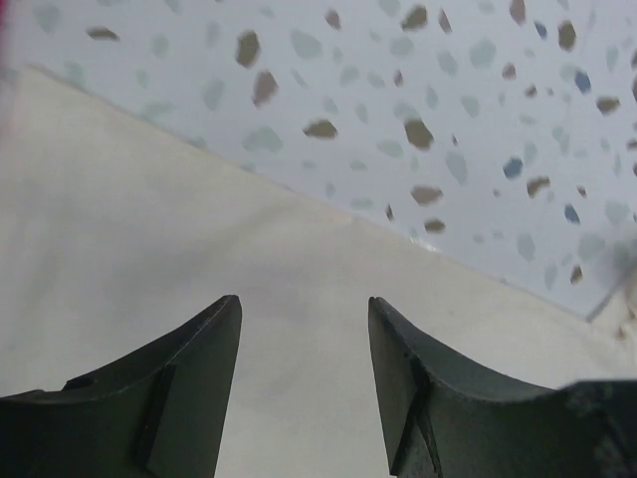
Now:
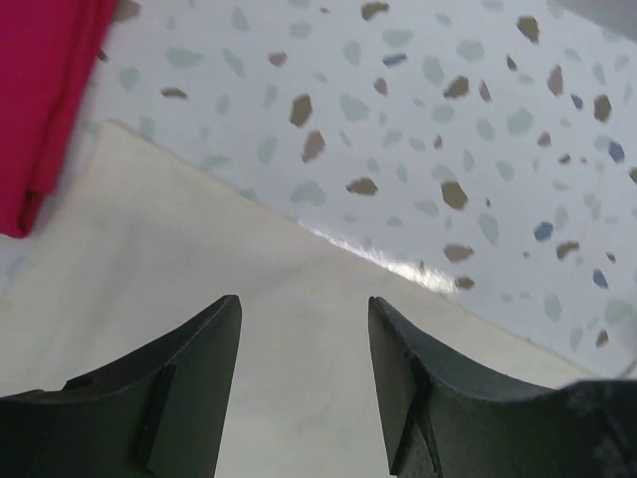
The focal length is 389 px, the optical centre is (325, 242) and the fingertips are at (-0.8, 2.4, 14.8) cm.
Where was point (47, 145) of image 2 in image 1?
out of view
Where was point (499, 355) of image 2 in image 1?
[475, 299]
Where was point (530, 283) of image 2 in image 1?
[503, 222]
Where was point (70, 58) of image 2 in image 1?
out of view
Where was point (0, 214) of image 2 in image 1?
out of view
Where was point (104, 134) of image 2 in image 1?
[25, 82]
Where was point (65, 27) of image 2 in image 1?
out of view
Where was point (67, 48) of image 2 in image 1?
out of view
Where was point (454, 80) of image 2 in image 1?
[411, 10]
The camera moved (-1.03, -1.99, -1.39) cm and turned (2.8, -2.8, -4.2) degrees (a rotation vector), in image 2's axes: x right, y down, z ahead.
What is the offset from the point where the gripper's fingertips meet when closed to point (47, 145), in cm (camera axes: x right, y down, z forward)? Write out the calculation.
Same point in image 1: out of view, so can't triangulate
Depth by eye ≈ 20.3 cm
Right of the camera ≈ -14.7 cm
Down from the camera ≈ -5.1 cm
From the fingertips = (right, down, depth) - fingertips = (-14.7, -5.1, 20.3) - (-0.8, 2.4, 14.8) = (-13.9, -7.5, 5.5) cm
Between the fingers? no
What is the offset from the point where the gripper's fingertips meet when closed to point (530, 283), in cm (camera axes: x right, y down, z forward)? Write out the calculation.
Same point in image 1: (503, 222)
Lens distortion: small
With the camera's turn undone = (503, 222) rotated by (-2.8, 2.8, 4.2) degrees = (527, 255)
Shift in y = 255 - 283 = -28 px
Pixels from centre = 255 - 242 = 13 px
Depth = (focal length * move down - pixels from centre * move ahead) / shift = (389 * (-1.99) - 13 * (-1.39)) / (-28) = (-774.11 - (-18.07)) / (-28) = -756.04 / (-28) = 27.0 cm
Right of the camera ≈ 14.4 cm
Down from the camera ≈ 2.9 cm
From the fingertips = (right, down, depth) - fingertips = (14.4, 2.9, 27.0) - (-0.8, 2.4, 14.8) = (15.2, 0.5, 12.2) cm
Between the fingers? no
